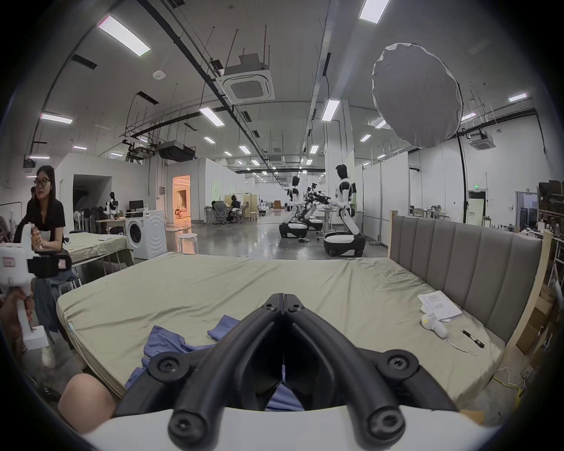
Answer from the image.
Prompt: please estimate depth for the point at <153, 144>
1: 5.50 m
2: 8.00 m
Response: 1

Prompt: Quick one: depth of the point at <188, 309>?
1: 0.55 m
2: 0.38 m
3: 1.18 m
4: 0.81 m
Response: 1

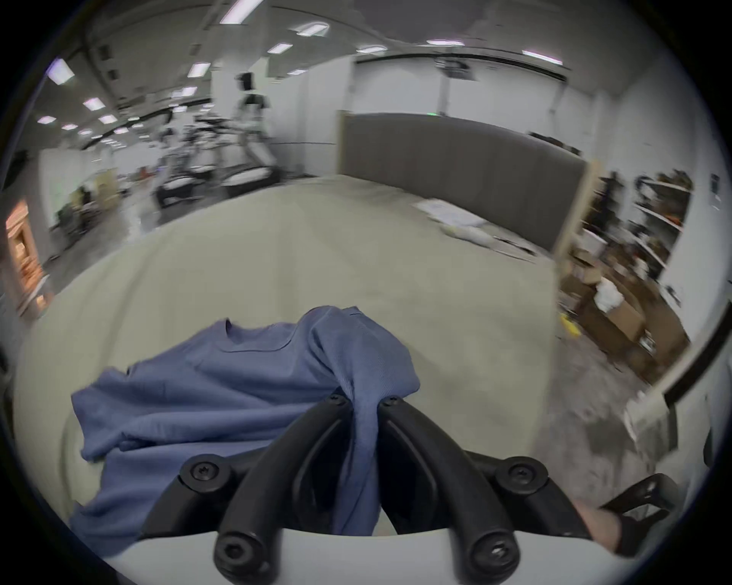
Prompt: please estimate depth for the point at <341, 125>
1: 0.90 m
2: 9.02 m
3: 4.19 m
4: 1.95 m
Response: 1

Prompt: Quick one: depth of the point at <466, 231>?
1: 0.17 m
2: 0.53 m
3: 0.30 m
Response: 2

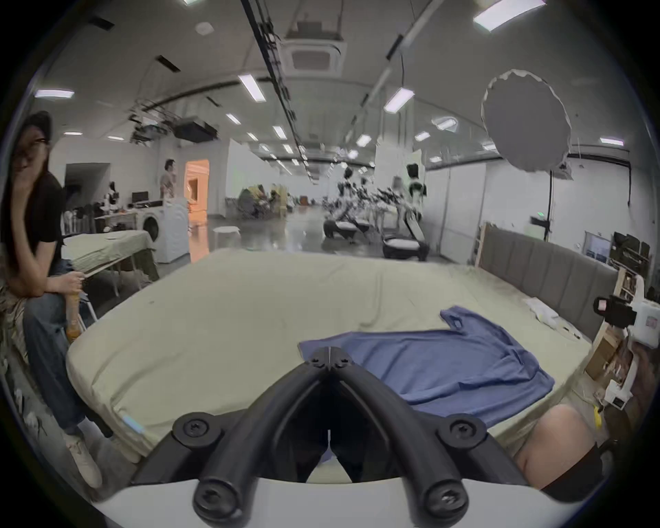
Prompt: please estimate depth for the point at <243, 110>
1: 0.63 m
2: 5.99 m
3: 2.82 m
4: 1.33 m
Response: 2

Prompt: Quick one: depth of the point at <255, 261>?
1: 0.22 m
2: 0.47 m
3: 0.10 m
4: 0.99 m
Response: 4

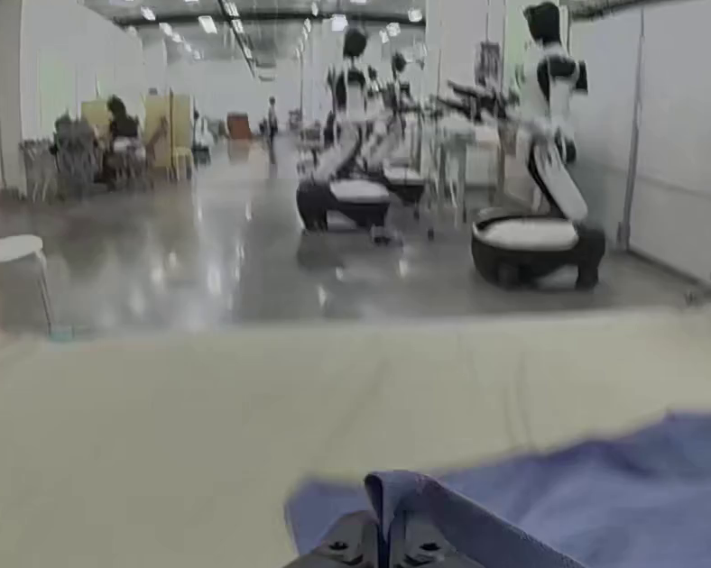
Prompt: please estimate depth for the point at <540, 124>
1: 1.04 m
2: 3.52 m
3: 2.34 m
4: 1.56 m
Response: 3

Prompt: Quick one: depth of the point at <290, 68>?
1: 4.07 m
2: 7.97 m
Response: 2

